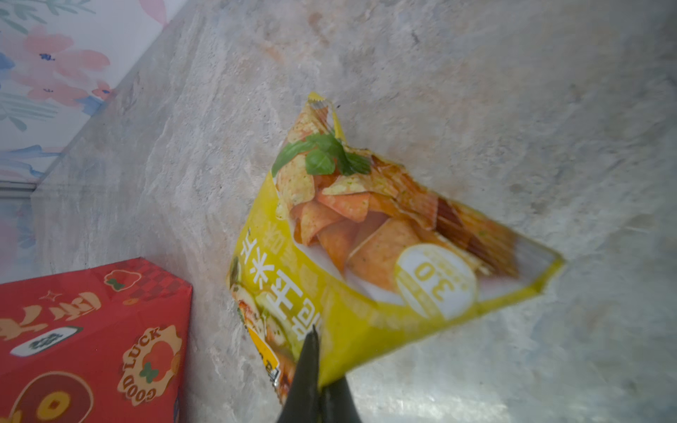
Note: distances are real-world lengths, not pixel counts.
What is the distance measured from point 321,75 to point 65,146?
1.935 feet

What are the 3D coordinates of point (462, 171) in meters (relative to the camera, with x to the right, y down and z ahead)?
(0.083, -0.022, 0.138)

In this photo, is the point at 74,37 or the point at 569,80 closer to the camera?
the point at 569,80

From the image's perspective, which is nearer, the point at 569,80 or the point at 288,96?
the point at 569,80

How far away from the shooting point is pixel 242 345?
0.225m

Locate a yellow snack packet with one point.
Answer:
(366,256)

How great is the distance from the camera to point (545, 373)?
0.121 meters

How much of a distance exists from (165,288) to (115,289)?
0.051 meters

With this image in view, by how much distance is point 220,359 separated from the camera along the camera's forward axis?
0.782ft

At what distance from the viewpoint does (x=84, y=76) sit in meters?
0.344

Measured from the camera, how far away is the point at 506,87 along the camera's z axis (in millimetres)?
128

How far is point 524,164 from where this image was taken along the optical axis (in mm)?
125

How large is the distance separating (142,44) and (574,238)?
47.2 cm

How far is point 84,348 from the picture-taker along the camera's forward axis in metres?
0.178

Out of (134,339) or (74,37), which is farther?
(74,37)

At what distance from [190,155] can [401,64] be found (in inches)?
8.74

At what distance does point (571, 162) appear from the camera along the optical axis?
0.117 meters

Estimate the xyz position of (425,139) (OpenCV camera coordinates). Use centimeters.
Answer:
(6.5, -4.3, 14.7)
